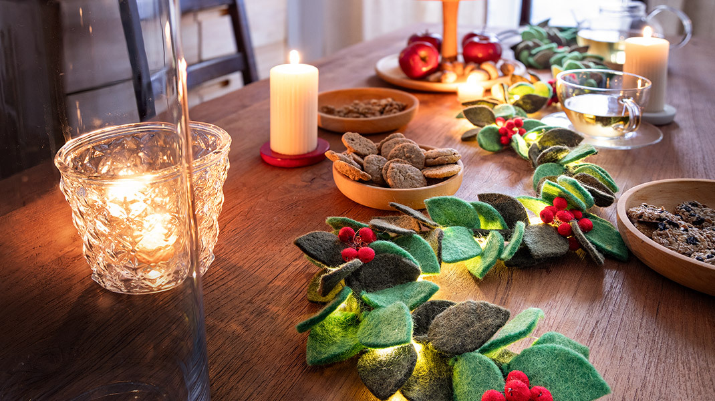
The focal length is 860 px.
(1) how long is the white pillar candle near (293,107) actually, not in the image
Solution: 12.5 cm.
(2) What gripper opening do I need for the white pillar candle near (293,107)?
Solution: 5.6 cm.
(3) What size is the bowl of walnut near (365,110) along its longest edge?
Solution: 13.6 cm.
(4) What would you say the width of the red apple near (419,59) is?
Solution: 6.5 cm.
(5) Along its longest axis, how long is the bowl of cookies near (394,171)?
Solution: 13.8 cm.
(6) Compute the real length of the wooden bowl near (394,194).
Solution: 12.2 cm.
(7) How far does the wooden bowl near (394,194) lie from the point of view of this shot?
Solution: 89.2 cm.
